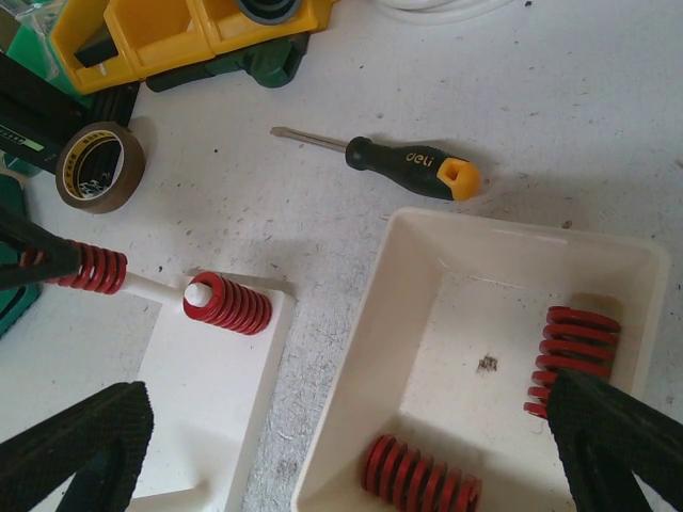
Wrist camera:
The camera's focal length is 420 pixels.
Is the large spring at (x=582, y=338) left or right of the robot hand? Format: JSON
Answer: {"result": "right"}
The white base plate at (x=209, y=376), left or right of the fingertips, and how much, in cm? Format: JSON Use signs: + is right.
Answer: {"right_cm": -9.4}
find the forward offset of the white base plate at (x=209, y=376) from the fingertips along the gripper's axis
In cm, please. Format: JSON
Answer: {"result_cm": 14.8}
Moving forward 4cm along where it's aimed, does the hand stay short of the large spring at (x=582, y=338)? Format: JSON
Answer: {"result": true}
